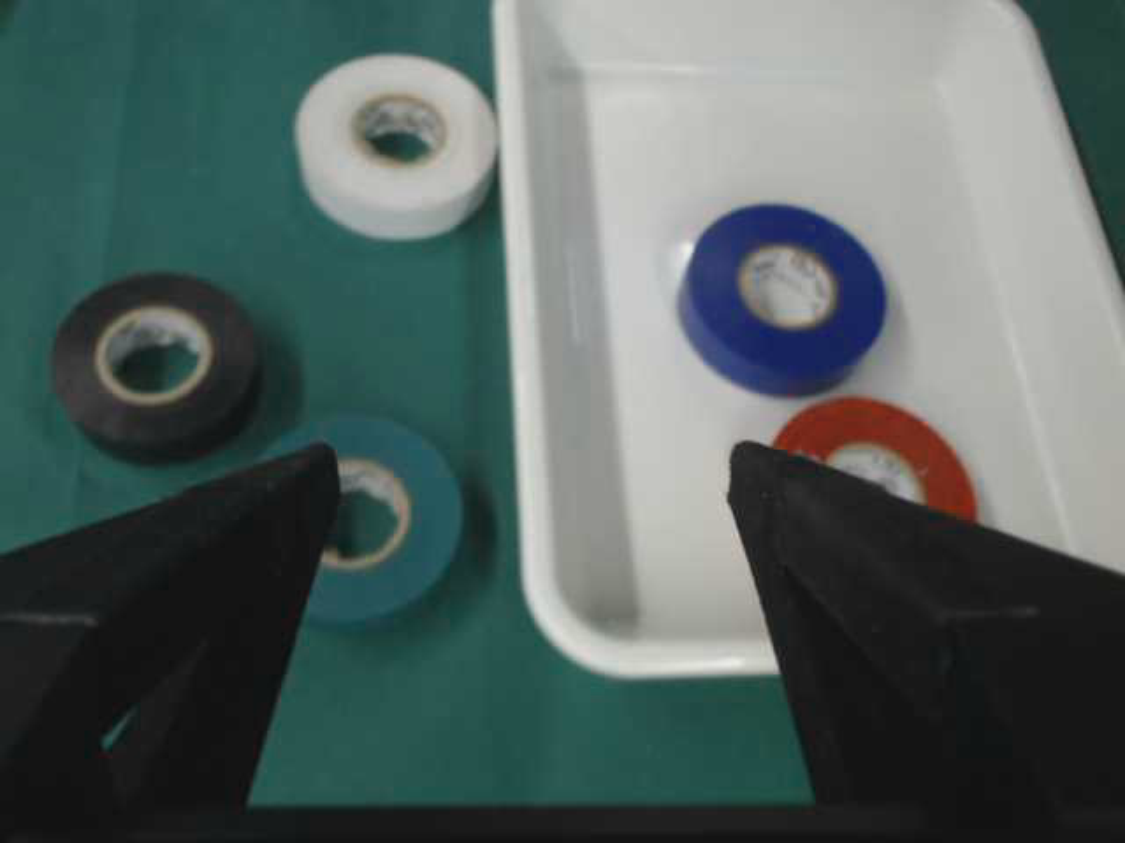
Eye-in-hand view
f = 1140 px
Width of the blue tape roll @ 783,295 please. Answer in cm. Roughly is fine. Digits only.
7
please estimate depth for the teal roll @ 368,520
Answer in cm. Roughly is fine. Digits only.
38
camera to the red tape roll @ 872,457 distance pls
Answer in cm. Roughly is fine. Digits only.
39
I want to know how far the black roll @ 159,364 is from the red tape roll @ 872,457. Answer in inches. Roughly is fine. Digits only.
10
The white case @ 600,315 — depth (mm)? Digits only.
426
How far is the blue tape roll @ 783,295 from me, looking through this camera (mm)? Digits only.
428
